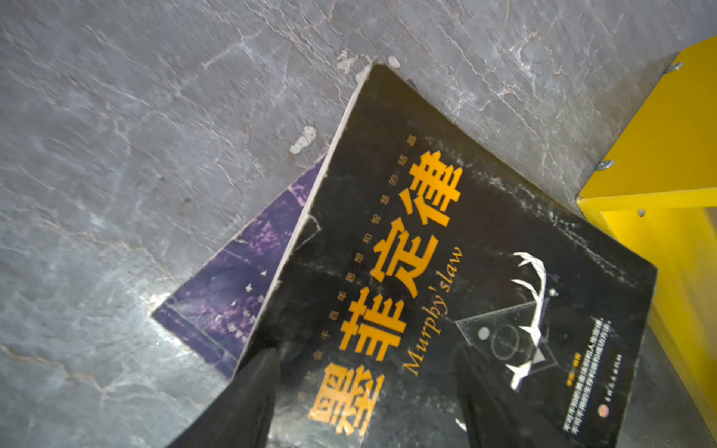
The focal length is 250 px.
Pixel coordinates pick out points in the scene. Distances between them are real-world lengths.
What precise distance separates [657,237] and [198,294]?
0.321 metres

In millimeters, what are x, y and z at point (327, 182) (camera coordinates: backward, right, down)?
(-92, -13, -13)

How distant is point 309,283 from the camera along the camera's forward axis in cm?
9.6

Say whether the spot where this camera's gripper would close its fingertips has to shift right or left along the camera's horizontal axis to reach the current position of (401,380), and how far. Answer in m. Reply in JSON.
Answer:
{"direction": "right", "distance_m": 0.018}

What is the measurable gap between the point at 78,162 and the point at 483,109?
21.0cm

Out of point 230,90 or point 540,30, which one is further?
point 540,30

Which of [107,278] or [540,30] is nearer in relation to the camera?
[107,278]

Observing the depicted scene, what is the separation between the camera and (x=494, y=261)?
0.400 ft

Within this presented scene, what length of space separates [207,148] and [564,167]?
0.233 metres

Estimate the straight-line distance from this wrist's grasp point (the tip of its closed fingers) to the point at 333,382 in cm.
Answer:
1.8

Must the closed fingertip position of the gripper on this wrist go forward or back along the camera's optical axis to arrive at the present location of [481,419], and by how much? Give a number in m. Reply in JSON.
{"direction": "back", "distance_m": 0.031}

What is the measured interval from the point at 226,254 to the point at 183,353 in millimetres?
51

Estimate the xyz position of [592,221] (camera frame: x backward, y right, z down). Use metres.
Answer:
(-0.191, 0.175, 0.001)

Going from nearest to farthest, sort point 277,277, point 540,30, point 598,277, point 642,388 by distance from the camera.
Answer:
point 277,277
point 598,277
point 540,30
point 642,388

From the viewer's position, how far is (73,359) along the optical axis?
10.2 cm

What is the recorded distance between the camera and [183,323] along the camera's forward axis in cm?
10.2

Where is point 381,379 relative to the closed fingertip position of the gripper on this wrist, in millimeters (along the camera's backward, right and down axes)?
(-15, 9, 14)

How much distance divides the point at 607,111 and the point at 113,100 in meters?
0.319

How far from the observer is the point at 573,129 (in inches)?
7.50

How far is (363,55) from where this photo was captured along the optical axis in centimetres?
14.0

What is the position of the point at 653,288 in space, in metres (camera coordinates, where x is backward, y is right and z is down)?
(-0.153, 0.178, 0.039)

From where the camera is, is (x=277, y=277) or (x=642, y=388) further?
(x=642, y=388)

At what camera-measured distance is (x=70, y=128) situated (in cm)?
10.2

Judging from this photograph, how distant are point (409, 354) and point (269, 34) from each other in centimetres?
15.8

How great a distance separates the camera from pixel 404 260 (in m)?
0.107

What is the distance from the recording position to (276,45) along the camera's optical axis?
12.6cm

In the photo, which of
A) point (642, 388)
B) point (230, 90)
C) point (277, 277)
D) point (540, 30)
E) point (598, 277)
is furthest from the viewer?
point (642, 388)
